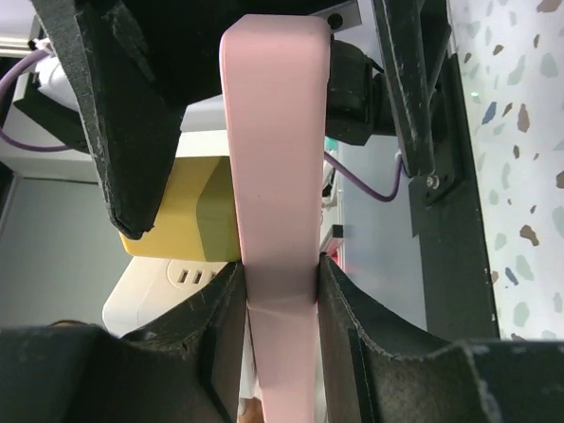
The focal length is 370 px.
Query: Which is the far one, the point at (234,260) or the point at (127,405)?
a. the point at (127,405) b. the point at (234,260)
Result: b
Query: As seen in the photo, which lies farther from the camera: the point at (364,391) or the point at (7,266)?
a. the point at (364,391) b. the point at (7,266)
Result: b
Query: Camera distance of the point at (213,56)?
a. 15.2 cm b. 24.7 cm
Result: a
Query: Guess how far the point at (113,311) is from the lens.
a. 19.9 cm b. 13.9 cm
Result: b
